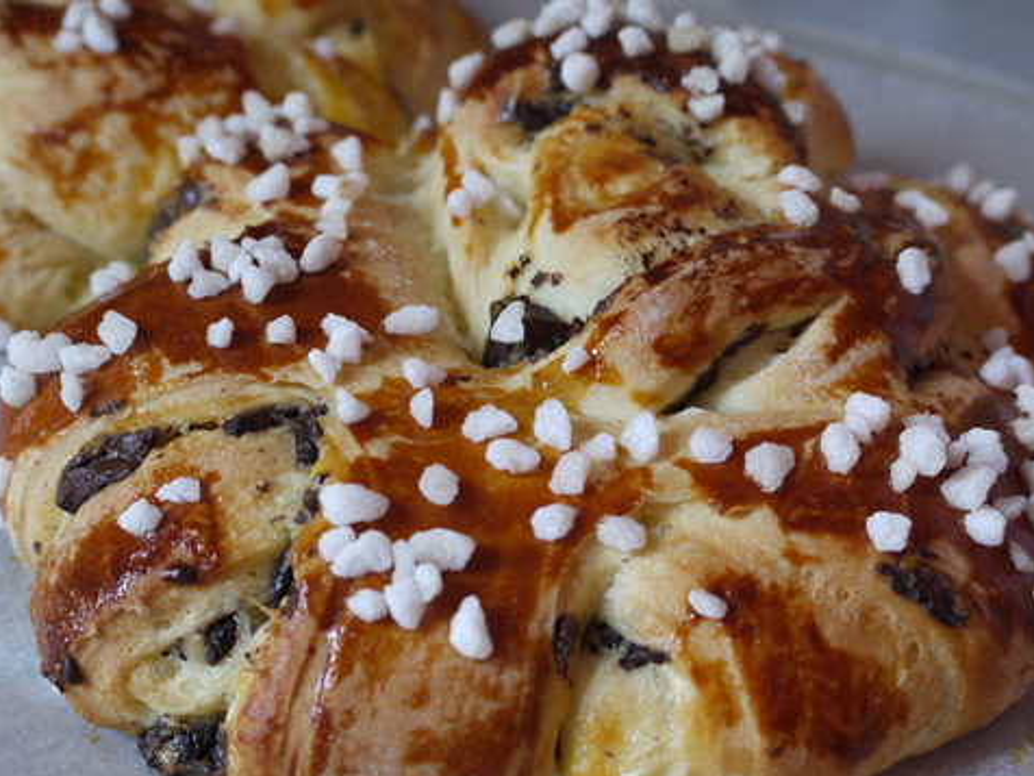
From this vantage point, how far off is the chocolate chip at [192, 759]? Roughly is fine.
23cm.
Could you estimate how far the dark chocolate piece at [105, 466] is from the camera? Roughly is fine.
24cm.
